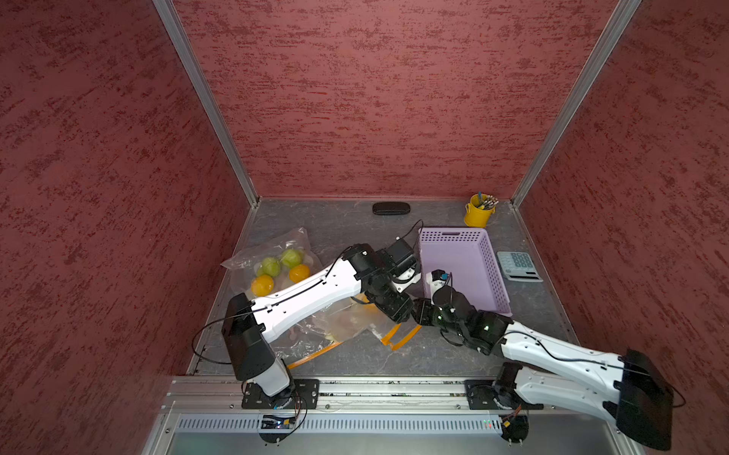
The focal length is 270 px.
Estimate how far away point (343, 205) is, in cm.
121.4
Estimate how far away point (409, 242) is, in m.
1.089
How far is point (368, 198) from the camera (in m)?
1.265
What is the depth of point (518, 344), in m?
0.532
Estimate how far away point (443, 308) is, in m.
0.605
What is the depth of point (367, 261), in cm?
51.1
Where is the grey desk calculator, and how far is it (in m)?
(516, 266), 0.998 m
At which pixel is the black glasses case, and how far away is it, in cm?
(380, 207), 118.5 cm
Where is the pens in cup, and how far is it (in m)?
(485, 202), 0.994 m
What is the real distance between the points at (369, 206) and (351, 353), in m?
0.609
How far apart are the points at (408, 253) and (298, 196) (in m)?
0.834
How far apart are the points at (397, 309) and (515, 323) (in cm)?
24.5
